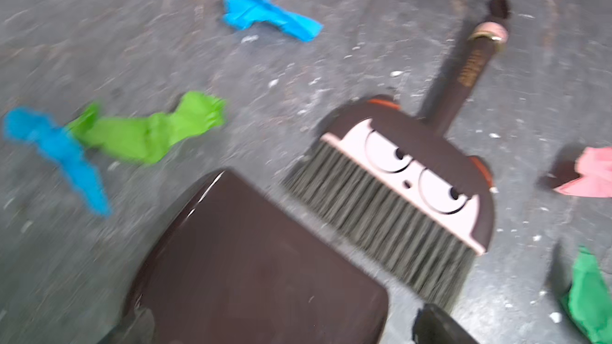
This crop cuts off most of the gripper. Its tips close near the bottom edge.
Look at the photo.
Which one's closer to my fingers, the dark brown dustpan seen at (271, 315) or the blue scrap seen at (246, 7)? Reply in plain English.
=> The dark brown dustpan is nearest.
How far is the brush in front of your fingers, counting only the gripper's forward direction, in inches? Roughly is fine. Reply in plain English.
=> Roughly 6 inches.
How far is the green scrap seen at (139, 140) from my fingertips, in inches? Roughly is fine. Reply in plain English.
=> I'd put it at 8 inches.
Is the gripper currently to the right of the brush, so that it must move left?
=> No.
